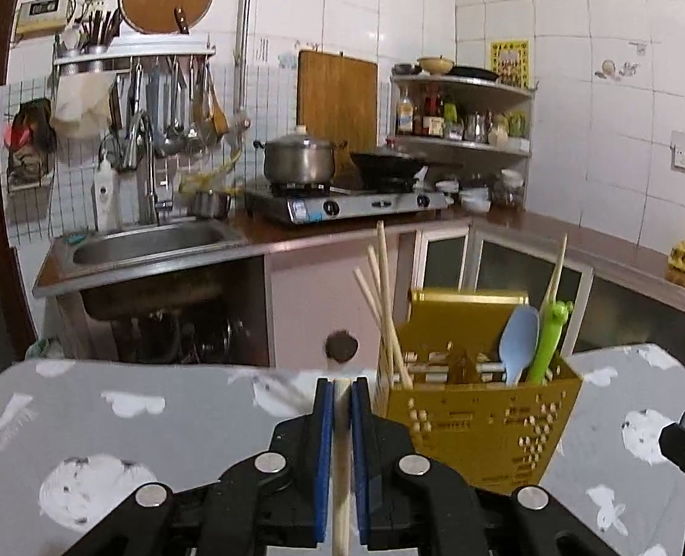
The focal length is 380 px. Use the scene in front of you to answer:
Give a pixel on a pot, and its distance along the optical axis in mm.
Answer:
(301, 163), 1208 mm

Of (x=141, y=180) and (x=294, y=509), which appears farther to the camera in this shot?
(x=141, y=180)

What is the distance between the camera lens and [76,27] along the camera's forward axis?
0.861 meters

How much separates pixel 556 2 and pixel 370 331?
1.947 m

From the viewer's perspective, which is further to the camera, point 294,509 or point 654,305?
point 654,305

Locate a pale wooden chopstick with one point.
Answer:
[338, 552]

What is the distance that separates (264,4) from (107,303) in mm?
1318

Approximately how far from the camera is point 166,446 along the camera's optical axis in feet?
1.040

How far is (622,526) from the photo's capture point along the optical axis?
21.9 cm

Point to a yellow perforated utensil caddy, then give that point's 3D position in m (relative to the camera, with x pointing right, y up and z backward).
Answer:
(488, 428), at (0.106, -0.108, -0.247)

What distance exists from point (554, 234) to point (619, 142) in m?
0.651

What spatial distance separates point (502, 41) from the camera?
1710 millimetres

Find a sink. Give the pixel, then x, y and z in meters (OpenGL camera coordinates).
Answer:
[150,240], at (-0.561, 0.114, -1.017)

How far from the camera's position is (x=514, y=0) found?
155.6 centimetres

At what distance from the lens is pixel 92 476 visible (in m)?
0.259

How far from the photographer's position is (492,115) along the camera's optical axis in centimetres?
174.6

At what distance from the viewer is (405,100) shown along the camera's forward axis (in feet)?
5.960

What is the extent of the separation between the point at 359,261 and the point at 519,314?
3.290 feet

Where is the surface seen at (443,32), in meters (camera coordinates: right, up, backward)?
(0.595, 1.470, -1.877)

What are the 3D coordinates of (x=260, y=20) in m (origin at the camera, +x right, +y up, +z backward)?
(-0.335, 1.079, -1.300)

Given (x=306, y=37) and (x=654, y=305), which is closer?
(x=654, y=305)
